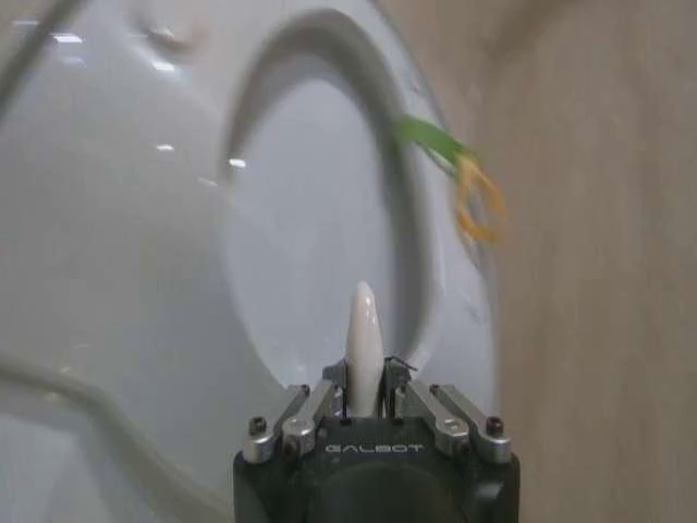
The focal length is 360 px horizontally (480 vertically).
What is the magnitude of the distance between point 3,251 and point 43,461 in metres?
0.08

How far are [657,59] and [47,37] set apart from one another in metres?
0.88

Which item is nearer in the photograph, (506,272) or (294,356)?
(294,356)

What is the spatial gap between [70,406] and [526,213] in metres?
0.79

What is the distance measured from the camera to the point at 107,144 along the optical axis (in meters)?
0.18

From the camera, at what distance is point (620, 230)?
0.60 metres

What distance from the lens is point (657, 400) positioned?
19.22 inches

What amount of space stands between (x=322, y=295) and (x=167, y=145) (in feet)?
0.56

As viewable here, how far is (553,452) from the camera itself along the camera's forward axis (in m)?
0.56

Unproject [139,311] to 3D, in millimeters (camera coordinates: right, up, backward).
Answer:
(-115, -19, -190)

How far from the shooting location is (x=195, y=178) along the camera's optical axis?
0.21 metres

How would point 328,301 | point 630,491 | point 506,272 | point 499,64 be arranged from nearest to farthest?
point 328,301, point 630,491, point 506,272, point 499,64

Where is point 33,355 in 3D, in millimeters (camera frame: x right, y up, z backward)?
(-157, -34, -172)

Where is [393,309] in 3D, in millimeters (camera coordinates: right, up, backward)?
(40, -33, -346)

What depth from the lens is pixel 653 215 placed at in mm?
571

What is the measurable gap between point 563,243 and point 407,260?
1.503 feet

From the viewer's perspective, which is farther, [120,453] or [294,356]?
[294,356]

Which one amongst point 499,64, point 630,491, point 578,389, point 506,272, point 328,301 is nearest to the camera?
point 328,301

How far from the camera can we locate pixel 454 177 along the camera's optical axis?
1.325ft

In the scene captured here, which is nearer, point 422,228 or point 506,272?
point 422,228

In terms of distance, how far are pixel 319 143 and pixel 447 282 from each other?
6.69 inches

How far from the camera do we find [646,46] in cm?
66.9

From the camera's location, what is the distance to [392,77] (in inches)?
16.32
